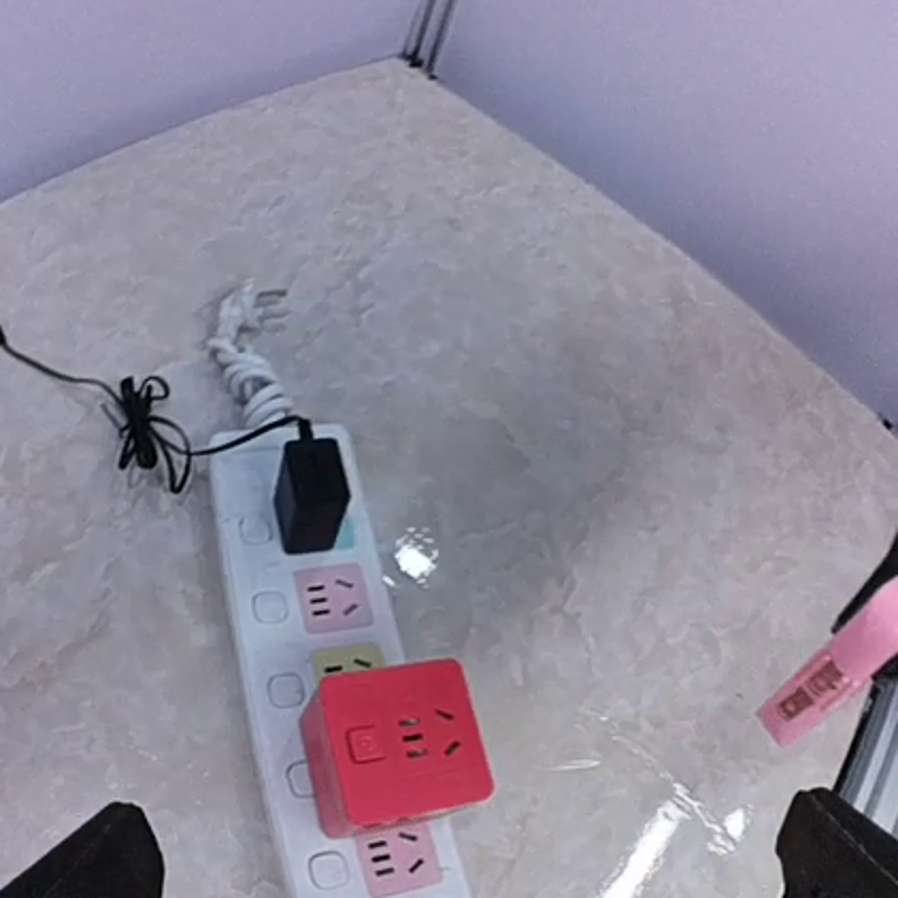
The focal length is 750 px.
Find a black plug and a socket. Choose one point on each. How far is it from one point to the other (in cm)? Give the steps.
Black plug: at (311, 488), depth ≈ 33.1 cm
Socket: at (401, 860), depth ≈ 29.8 cm
Difference across the image ≈ 16.7 cm
Depth difference = 33.1 − 29.8 = 3.3 cm
Straight-line distance = √(difference across the image² + depth difference²) = √(16.7² + 3.3²) = 17.0 cm
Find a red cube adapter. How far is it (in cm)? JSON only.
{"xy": [392, 733], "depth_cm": 27.1}
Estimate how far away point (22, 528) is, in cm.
35.5
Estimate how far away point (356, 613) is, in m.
0.356
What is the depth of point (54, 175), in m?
0.519
